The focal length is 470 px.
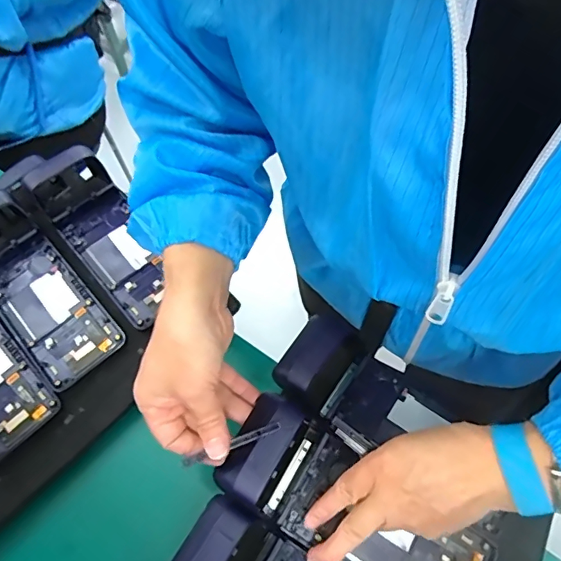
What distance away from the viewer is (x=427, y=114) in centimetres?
17.7

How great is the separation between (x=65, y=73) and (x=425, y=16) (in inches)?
34.12

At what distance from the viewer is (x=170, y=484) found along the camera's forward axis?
16.32 inches

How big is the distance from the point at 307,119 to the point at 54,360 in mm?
355

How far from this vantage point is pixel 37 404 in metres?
0.43

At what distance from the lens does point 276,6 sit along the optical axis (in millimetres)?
200

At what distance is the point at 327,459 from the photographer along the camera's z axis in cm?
38.4

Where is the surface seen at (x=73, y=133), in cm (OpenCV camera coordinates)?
(-39.9, -28.4, 90.8)

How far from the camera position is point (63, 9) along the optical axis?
0.76 metres

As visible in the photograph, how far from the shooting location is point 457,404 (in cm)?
43.6

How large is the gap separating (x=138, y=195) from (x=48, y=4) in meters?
0.59

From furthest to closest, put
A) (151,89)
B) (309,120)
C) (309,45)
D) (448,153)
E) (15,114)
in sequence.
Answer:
(15,114) > (151,89) > (309,120) > (309,45) > (448,153)

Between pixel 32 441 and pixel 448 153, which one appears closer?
pixel 448 153

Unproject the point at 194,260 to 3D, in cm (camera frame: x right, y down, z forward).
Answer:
(-5.8, -1.3, 32.0)

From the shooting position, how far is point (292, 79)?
22.2 cm

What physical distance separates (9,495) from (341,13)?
44.8cm

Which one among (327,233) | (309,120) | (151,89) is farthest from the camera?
(151,89)

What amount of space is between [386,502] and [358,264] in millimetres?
179

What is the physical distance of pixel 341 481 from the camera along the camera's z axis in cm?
34.7

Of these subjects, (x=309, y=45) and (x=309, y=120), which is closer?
(x=309, y=45)

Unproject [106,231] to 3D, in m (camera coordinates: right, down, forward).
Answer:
(-0.193, -0.055, 0.522)

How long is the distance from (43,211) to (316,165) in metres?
0.40

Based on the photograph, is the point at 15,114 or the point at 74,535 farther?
the point at 15,114
